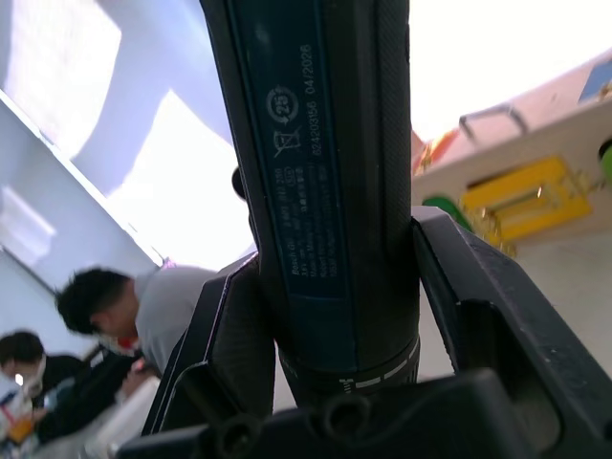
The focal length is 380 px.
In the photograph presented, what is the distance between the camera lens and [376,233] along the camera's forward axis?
2.72 inches

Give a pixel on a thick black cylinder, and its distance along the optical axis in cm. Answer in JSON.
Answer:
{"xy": [325, 191], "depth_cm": 6.4}

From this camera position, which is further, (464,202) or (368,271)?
(464,202)

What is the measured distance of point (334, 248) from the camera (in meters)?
0.068

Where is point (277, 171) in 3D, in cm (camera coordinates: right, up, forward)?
(-0.5, 0.9, 6.4)

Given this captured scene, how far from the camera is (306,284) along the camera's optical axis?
0.239 ft

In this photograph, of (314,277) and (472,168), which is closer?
(314,277)

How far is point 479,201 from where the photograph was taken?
0.400 m

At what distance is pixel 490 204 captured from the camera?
39.5cm

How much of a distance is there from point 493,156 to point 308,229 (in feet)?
1.214

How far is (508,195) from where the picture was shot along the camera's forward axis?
1.251 feet

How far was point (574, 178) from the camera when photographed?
13.42 inches

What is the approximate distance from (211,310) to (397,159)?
1.75 inches

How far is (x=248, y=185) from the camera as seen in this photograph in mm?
69

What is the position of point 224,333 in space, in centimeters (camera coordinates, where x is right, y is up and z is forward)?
(-1.5, -1.9, 6.8)

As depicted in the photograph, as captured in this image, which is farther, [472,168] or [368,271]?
[472,168]

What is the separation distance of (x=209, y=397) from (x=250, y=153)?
0.136 ft
